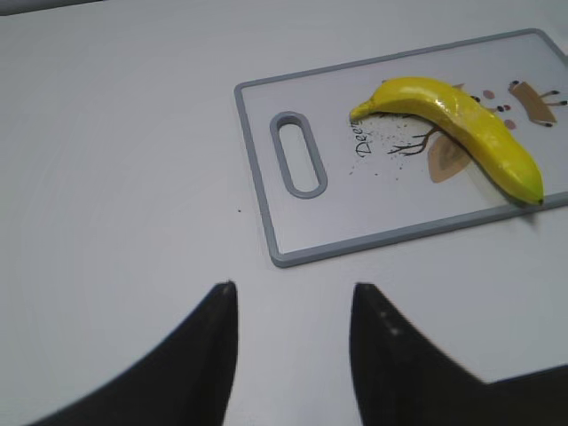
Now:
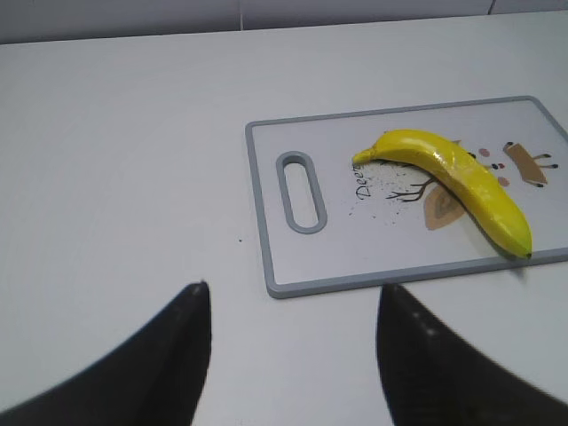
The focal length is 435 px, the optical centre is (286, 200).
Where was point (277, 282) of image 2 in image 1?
[281, 251]
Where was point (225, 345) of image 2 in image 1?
hidden
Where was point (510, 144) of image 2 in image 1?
[516, 83]
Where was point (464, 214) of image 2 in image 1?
[470, 163]
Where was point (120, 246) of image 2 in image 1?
[117, 226]
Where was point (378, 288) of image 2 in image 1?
[385, 248]
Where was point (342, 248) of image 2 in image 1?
[345, 210]
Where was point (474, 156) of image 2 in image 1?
[478, 100]
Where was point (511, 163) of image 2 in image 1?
[517, 104]
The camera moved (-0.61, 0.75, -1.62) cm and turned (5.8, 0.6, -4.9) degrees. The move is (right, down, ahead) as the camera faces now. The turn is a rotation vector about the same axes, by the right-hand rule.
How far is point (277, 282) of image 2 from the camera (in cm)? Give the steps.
Same point in image 1: (281, 251)
Lens distortion: small
With the camera's turn undone = (281, 251) rotated by (-5.8, -0.6, 4.9) degrees = (270, 295)
Shift in y = 295 - 282 = 13 px
Pixels from centre = 295 - 200 = 95 px
Depth = (focal length * move down - pixels from centre * move ahead) / shift = (435 * 0.75 - 95 * (-1.62)) / 13 = (326.25 - (-153.9)) / 13 = 480.15 / 13 = 36.9 cm
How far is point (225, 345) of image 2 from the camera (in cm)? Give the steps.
Same point in image 1: hidden, so can't triangulate
Estimated depth ≈ 34.5 cm
